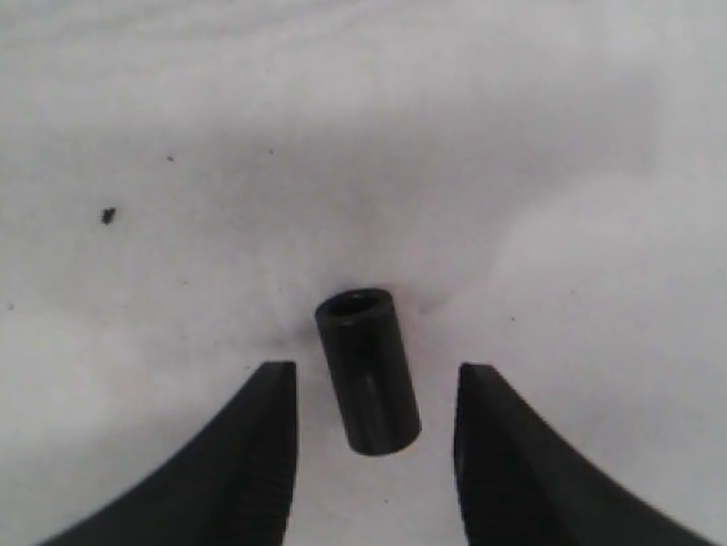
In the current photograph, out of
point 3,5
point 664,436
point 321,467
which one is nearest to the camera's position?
point 3,5

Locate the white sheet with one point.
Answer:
(581, 124)

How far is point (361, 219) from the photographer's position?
0.473 feet

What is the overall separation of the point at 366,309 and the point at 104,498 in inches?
2.74

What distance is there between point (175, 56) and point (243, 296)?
0.168 ft

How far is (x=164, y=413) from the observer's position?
142mm

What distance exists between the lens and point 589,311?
0.17 m

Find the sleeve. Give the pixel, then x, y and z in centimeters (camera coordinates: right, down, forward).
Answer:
(370, 371), at (0.2, 2.2, 14.4)

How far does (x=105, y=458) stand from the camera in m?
0.14

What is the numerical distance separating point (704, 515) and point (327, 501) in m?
0.13

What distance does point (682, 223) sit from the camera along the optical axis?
0.575ft

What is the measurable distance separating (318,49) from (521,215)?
0.06 metres

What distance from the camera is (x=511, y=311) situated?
0.17 meters

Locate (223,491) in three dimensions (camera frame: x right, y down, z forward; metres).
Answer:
(-0.016, 0.025, 0.077)

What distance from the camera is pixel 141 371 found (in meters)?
0.14

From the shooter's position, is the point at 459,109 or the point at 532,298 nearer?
the point at 459,109

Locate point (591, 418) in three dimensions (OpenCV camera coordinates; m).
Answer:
(0.065, 0.041, 0.184)

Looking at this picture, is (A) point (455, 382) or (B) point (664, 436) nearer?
(A) point (455, 382)

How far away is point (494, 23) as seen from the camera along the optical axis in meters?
0.14
